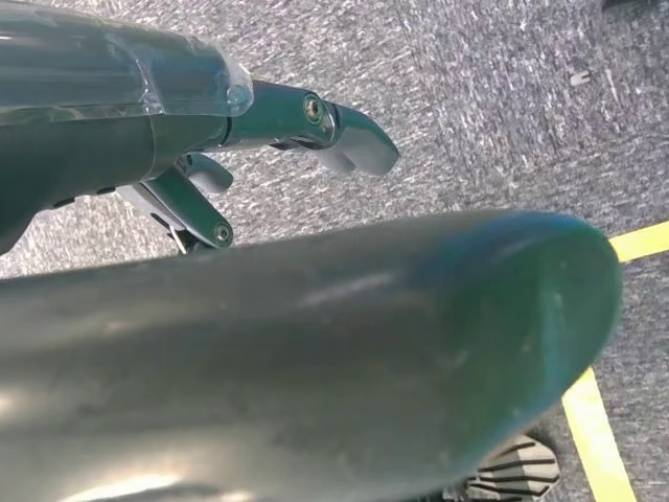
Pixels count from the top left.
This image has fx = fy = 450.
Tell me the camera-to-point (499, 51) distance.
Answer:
42.1 cm
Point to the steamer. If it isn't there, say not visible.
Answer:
not visible
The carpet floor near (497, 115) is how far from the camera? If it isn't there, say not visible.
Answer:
43.2 cm
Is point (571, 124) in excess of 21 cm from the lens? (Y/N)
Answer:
Y
